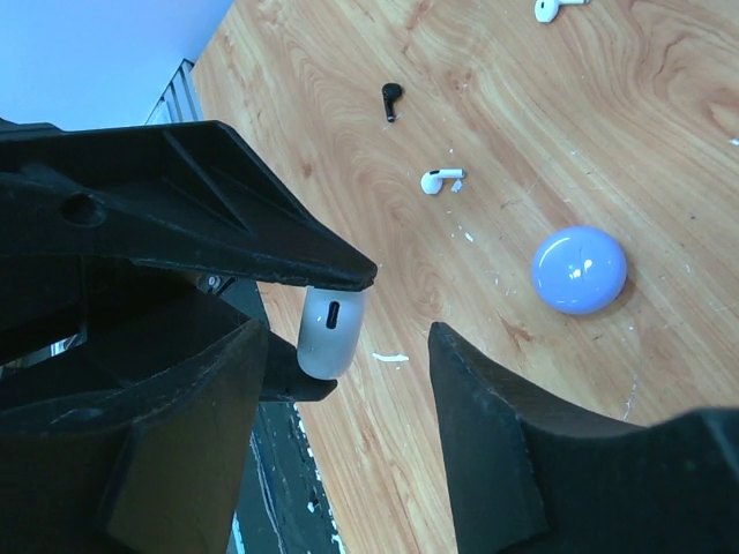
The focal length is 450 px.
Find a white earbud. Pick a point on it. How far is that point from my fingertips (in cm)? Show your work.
Where the fingertips would meet: pixel (346, 333), depth ≈ 14.9 cm
White earbud: pixel (432, 179), depth ≈ 32.8 cm
Ahead = object depth - fingertip depth = 32.8 - 14.9 = 17.9 cm
Right of the fingertips ≈ 5.5 cm
Down from the fingertips ≈ -8.9 cm
Distance = sqrt(ahead^2 + right^2 + down^2) = sqrt(17.9^2 + 5.5^2 + (-8.9)^2) = 20.7 cm
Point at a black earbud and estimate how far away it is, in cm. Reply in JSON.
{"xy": [390, 91], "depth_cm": 37.5}
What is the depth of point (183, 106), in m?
0.662
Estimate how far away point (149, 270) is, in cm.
17.0
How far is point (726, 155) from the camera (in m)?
0.224
